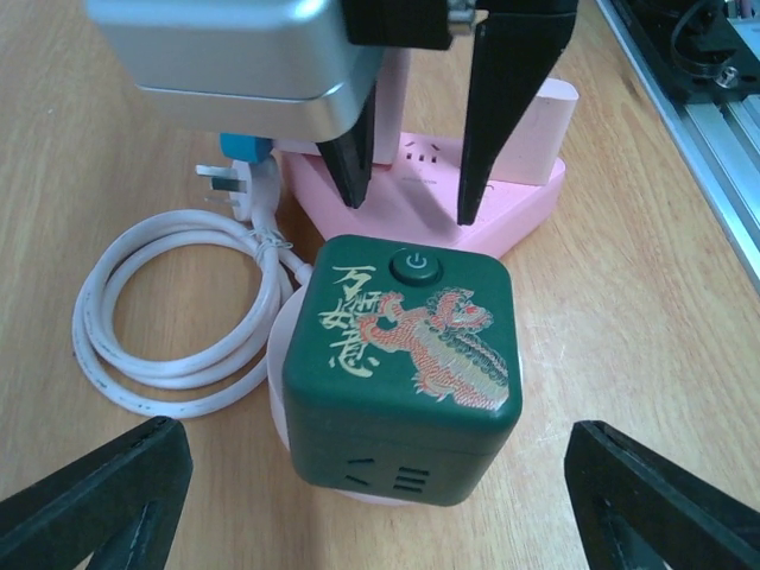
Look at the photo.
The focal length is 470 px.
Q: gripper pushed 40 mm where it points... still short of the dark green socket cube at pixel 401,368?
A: Nope
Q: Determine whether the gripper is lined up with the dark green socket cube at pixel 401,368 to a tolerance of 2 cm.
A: Yep
